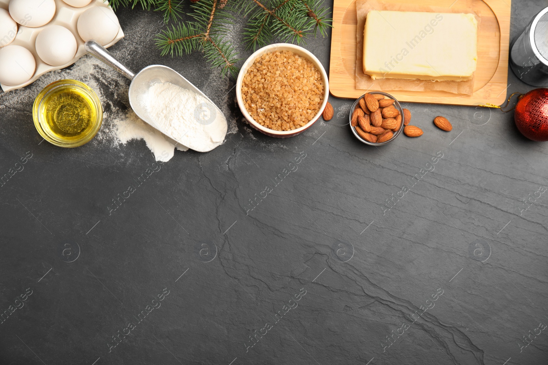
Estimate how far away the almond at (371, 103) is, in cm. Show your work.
Edge pixels: (365, 94), (376, 109)
Real size ≈ 2.1 cm
Size in pixels = sqrt((376 - 365)^2 + (109 - 94)^2) = 19 px
Focal length ≈ 630 px
Distance from the camera = focal length * real size / size in pixels = 630 * 2.1 / 19 = 69.6 cm
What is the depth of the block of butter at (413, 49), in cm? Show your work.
Edge pixels: (363, 43), (476, 48)
Real size ≈ 12.1 cm
Size in pixels = sqrt((476 - 363)^2 + (48 - 43)^2) = 113 px
Distance from the camera = focal length * real size / size in pixels = 630 * 12.1 / 113 = 67.5 cm
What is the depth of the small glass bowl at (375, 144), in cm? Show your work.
Edge pixels: (375, 91), (375, 146)
Real size ≈ 6.0 cm
Size in pixels = 146 - 91 = 55 px
Distance from the camera = focal length * real size / size in pixels = 630 * 6.0 / 55 = 68.7 cm
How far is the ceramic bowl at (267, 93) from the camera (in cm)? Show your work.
Edge pixels: (282, 43), (282, 137)
Real size ≈ 9.9 cm
Size in pixels = 137 - 43 = 94 px
Distance from the camera = focal length * real size / size in pixels = 630 * 9.9 / 94 = 66.4 cm
